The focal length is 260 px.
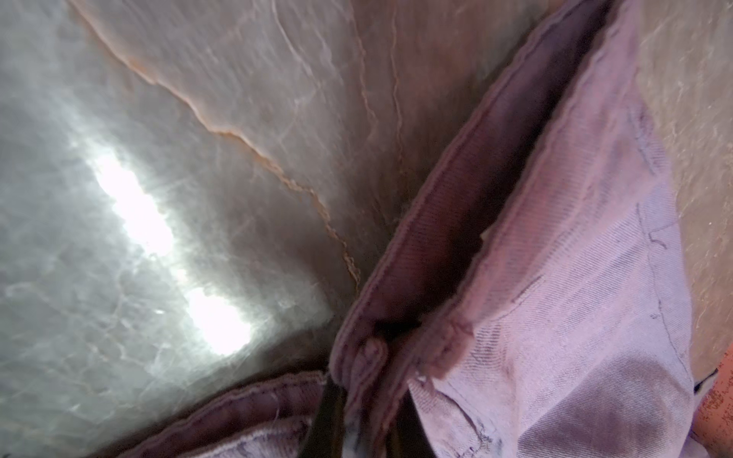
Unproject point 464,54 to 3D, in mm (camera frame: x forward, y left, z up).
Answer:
(90, -35, 57)

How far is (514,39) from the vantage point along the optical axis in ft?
0.309

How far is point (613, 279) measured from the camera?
157mm

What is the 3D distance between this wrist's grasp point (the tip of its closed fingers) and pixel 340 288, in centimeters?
3.1

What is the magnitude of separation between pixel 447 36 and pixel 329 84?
0.142 feet

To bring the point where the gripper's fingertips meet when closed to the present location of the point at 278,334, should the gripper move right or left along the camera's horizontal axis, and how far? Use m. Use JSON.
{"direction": "left", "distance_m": 0.034}

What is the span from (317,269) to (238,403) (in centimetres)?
6.2

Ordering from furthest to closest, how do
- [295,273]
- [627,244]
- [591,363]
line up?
[591,363] → [627,244] → [295,273]

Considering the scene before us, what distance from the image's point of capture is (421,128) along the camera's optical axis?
9.4cm

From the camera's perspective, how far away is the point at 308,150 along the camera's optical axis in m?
0.083

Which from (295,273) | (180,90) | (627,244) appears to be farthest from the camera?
(627,244)

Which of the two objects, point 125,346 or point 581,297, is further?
point 581,297

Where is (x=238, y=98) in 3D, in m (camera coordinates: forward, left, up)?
(0.072, 0.035, 0.034)

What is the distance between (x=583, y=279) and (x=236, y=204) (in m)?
0.182

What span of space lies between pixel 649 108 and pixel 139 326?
0.241 m

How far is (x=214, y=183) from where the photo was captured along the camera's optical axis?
77 millimetres

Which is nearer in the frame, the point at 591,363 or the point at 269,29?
the point at 269,29

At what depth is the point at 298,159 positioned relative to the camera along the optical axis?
0.083m

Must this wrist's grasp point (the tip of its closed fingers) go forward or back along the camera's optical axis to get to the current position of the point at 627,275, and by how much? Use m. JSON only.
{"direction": "forward", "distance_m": 0.066}

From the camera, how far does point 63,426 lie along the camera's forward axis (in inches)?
3.44

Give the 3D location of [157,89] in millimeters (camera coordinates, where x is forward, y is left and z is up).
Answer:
(66, 53, 33)

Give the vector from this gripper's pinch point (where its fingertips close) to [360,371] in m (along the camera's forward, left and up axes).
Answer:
(-0.011, 0.000, 0.007)

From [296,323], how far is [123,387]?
0.199 ft

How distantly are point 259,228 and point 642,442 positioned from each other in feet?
1.021

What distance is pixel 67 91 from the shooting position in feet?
0.198

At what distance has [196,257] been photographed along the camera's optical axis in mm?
83

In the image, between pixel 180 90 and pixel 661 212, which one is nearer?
pixel 180 90
